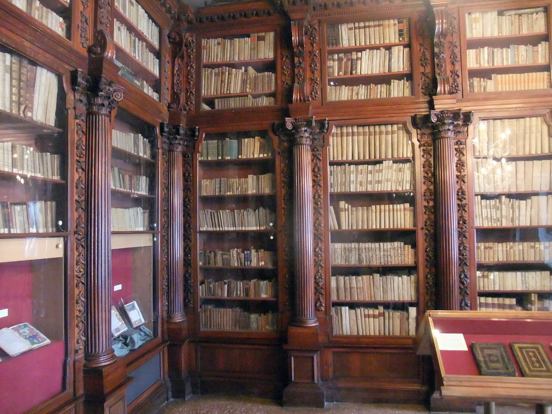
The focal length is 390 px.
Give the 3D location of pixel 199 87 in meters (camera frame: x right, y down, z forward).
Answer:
(-0.76, -1.18, 3.81)

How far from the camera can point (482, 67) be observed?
11.4ft

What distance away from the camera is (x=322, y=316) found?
11.6ft

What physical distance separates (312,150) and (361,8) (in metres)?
1.40

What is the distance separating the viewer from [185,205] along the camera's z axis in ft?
12.3

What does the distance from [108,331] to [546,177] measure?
3.72 metres

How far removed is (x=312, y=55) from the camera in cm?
365

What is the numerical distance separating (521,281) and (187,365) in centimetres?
312

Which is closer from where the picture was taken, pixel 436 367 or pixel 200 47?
pixel 436 367

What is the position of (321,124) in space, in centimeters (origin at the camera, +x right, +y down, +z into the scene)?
(42, -76, 357)

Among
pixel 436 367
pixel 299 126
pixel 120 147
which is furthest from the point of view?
pixel 299 126

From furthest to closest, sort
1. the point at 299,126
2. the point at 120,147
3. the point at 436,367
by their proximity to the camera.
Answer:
the point at 299,126
the point at 120,147
the point at 436,367

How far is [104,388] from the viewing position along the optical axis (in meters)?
2.45

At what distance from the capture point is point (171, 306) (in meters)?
3.57

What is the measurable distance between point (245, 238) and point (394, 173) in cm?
153

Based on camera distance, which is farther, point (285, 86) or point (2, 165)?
point (285, 86)

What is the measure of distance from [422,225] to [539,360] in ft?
6.06

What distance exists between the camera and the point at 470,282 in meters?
3.36

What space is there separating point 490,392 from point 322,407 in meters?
2.11

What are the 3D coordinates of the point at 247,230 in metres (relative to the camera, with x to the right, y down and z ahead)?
(-0.27, 0.23, 3.68)

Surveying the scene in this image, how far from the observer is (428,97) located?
11.4ft

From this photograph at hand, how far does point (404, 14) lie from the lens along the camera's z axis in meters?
3.57

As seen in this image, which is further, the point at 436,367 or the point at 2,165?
the point at 2,165
